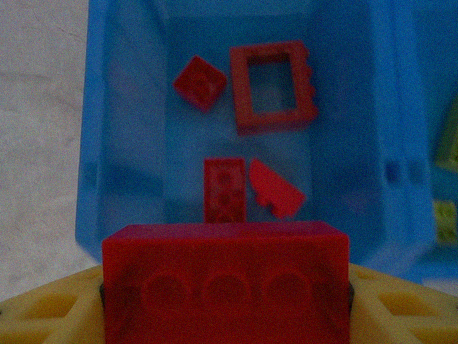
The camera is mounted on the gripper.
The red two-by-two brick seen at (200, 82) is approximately 0.04 m in width.
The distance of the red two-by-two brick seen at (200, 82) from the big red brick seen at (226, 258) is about 0.18 m.
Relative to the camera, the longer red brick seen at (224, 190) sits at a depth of 0.21 m.
